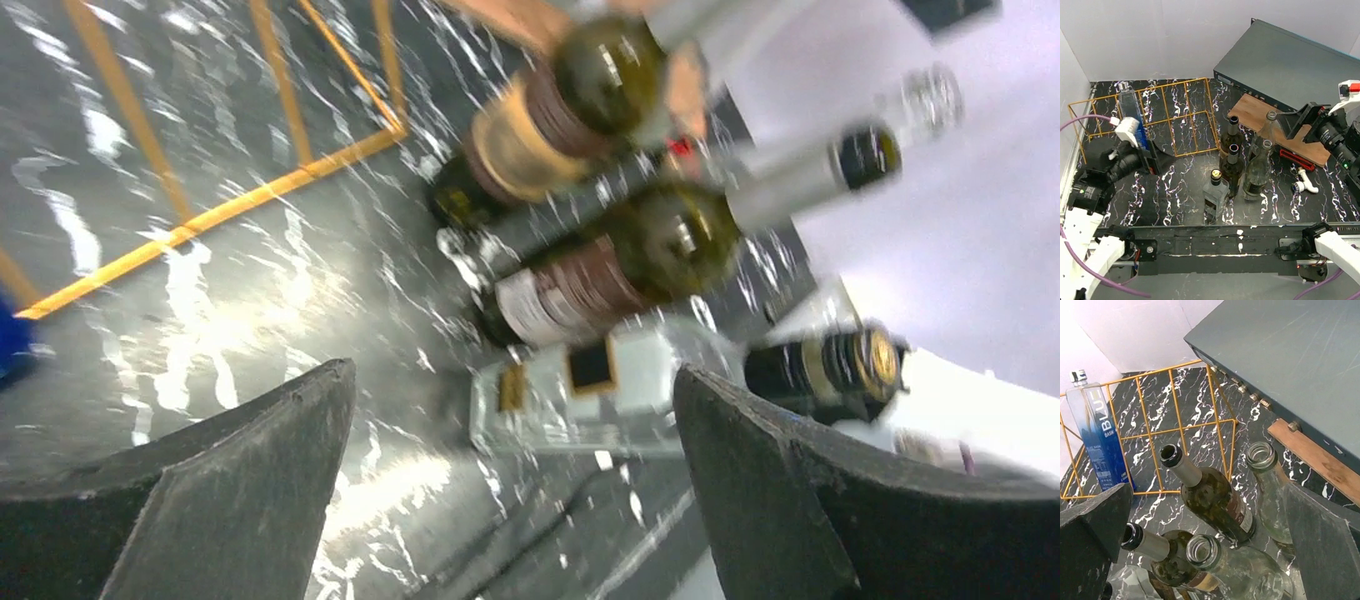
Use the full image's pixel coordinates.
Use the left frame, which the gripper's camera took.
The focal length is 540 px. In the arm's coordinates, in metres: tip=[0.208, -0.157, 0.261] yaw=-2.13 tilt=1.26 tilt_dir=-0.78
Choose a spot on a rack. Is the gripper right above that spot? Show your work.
Rack: pixel (225, 211)
Where the gripper would land: (300, 432)
Offset right in the picture ~ -0.064 m
Offset up in the picture ~ 0.138 m
Picture right, in the arm's axes = (cos(yaw), sin(yaw)) = (cos(-2.13), sin(-2.13)) = (-0.531, -0.848)
Picture up, in the arm's axes = (-sin(yaw), cos(yaw)) = (0.848, -0.531)
Move = offset right * picture right + offset up * picture up = -0.064 * (-0.531, -0.848) + 0.138 * (0.848, -0.531) = (0.151, -0.019) m
Target = tip + move = (0.208, -0.157) + (0.151, -0.019) = (0.359, -0.176) m
Distance to move = sqrt(0.151**2 + (-0.019)**2) = 0.152 m
Lined up (within 0.02 m)? 0.152 >= 0.02, so no
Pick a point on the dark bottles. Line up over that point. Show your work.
Dark bottles: pixel (625, 257)
Where the gripper would land: (300, 432)
Offset right in the picture ~ 0.125 m
Offset up in the picture ~ 0.090 m
Picture right, in the arm's axes = (cos(yaw), sin(yaw)) = (cos(-2.13), sin(-2.13)) = (-0.531, -0.848)
Picture up, in the arm's axes = (-sin(yaw), cos(yaw)) = (0.848, -0.531)
Move = offset right * picture right + offset up * picture up = 0.125 * (-0.531, -0.848) + 0.090 * (0.848, -0.531) = (0.010, -0.154) m
Target = tip + move = (0.208, -0.157) + (0.010, -0.154) = (0.218, -0.311) m
Distance to move = sqrt(0.010**2 + (-0.154)**2) = 0.154 m
Lined up before moving (within 0.02 m)? 0.154 >= 0.02, so no
